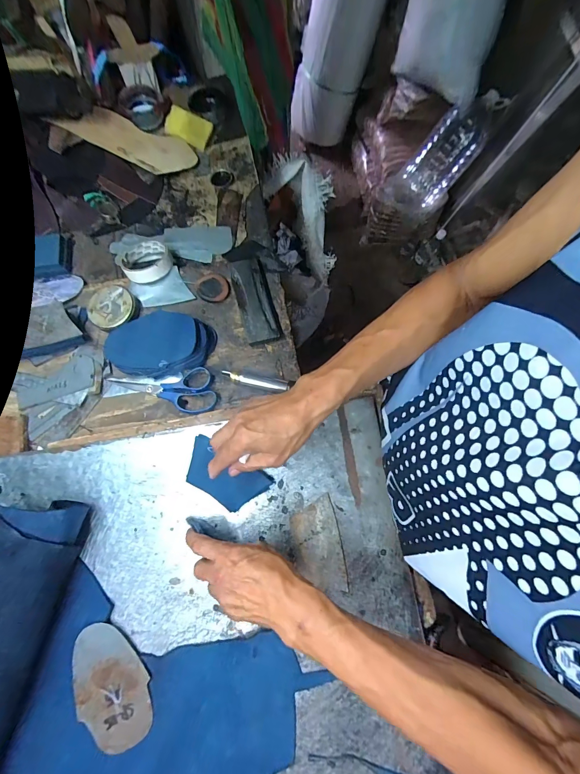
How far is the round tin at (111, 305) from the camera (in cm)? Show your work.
Endpoints: (86, 307), (136, 307)
True size ~ 8.3 cm
Apparent size = 136 - 86 = 50 px
Focal length ~ 330 px
Depth = focal length * true size / apparent size = 330 * 8.3 / 50 = 54.8 cm
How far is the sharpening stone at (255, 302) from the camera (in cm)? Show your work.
Endpoints: (242, 259), (267, 343)
True size ~ 14.4 cm
Apparent size = sqrt((267 - 242)**2 + (343 - 259)**2) = 88 px
Depth = focal length * true size / apparent size = 330 * 14.4 / 88 = 54.0 cm
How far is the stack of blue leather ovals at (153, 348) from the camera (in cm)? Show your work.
Endpoints: (103, 355), (216, 333)
True size ~ 18.0 cm
Apparent size = sqrt((216 - 103)**2 + (355 - 333)**2) = 115 px
Depth = focal length * true size / apparent size = 330 * 18.0 / 115 = 51.7 cm
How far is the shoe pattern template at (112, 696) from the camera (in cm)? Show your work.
Endpoints: (102, 622), (117, 755)
True size ~ 16.3 cm
Apparent size = sqrt((117 - 102)**2 + (755 - 622)**2) = 134 px
Depth = focal length * true size / apparent size = 330 * 16.3 / 134 = 40.1 cm
